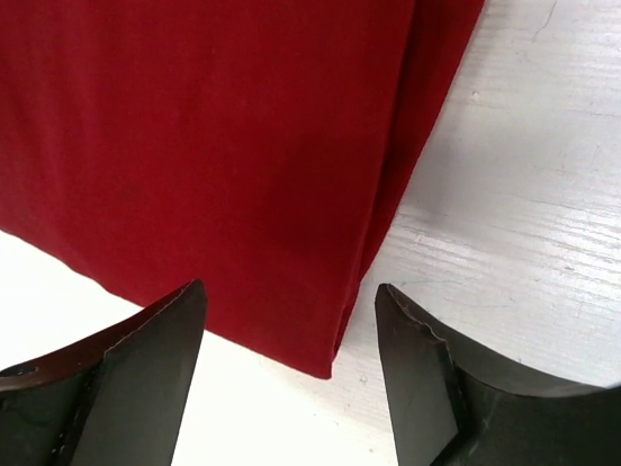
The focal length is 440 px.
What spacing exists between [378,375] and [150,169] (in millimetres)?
151

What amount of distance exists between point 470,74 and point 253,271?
122 mm

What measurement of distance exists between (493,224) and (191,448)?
26.9 centimetres

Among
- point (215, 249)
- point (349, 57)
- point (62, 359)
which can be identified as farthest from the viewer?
point (215, 249)

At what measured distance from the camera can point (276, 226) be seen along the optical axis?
0.630 feet

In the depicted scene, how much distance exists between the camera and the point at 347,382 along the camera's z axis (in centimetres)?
23.2

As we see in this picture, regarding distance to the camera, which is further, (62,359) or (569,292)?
(569,292)

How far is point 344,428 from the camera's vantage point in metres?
0.245

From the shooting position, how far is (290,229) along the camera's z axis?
0.190 m

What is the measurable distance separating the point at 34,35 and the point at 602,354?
0.946 ft

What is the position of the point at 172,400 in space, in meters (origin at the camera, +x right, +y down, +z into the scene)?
(-0.036, 0.044, 0.113)

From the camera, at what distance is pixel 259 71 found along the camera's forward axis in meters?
0.169

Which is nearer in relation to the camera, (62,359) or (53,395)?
(53,395)

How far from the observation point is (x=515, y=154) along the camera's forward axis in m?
0.160

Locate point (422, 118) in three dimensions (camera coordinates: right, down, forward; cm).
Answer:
(4.0, -4.1, 16.0)

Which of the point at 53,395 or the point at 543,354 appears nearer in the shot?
the point at 53,395

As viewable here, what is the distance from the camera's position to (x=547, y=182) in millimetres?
159

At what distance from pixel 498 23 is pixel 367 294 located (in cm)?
12.1

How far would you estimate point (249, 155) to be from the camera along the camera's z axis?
185mm

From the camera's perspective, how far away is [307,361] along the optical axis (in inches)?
8.33

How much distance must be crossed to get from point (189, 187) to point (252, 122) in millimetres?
47

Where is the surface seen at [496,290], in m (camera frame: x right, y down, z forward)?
(0.077, 0.024, 0.181)

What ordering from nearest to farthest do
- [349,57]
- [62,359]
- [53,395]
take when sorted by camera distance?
[53,395] → [62,359] → [349,57]
